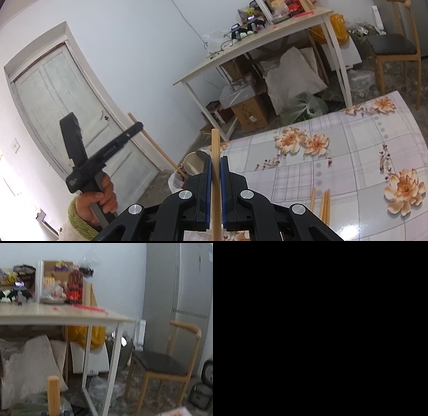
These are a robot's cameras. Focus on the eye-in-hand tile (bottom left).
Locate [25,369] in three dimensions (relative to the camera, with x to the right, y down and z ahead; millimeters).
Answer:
(-560, 271, 1256)

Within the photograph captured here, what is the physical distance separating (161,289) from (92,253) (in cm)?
82.0

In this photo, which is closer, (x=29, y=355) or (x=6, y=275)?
(x=29, y=355)

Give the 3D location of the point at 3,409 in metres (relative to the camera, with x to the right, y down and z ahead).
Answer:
(-0.700, 0.542, 1.134)

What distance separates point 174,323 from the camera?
150.3 centimetres

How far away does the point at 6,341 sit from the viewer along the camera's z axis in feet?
4.314

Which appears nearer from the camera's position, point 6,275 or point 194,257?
point 6,275

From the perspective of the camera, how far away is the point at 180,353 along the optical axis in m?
2.086

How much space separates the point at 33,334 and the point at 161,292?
142.0 cm

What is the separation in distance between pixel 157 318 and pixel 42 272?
1387 mm

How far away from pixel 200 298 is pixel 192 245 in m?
0.574

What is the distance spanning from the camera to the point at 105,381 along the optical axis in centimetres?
170.7

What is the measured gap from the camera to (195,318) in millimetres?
2046

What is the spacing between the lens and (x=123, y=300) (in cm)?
234.9

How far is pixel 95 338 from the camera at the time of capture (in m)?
1.862

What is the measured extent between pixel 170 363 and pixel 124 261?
139.5 centimetres

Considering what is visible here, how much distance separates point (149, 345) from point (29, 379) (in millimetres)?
1477

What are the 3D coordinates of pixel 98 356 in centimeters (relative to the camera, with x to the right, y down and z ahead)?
(-7.7, 26.0, 185.8)

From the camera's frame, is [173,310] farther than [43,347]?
Yes

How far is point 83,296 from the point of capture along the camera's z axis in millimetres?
1341

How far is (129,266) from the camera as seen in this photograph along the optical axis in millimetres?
2300

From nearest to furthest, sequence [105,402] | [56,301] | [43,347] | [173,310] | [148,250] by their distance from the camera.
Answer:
[105,402] → [56,301] → [43,347] → [173,310] → [148,250]

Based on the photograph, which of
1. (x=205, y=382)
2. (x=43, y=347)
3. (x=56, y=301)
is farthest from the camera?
(x=205, y=382)
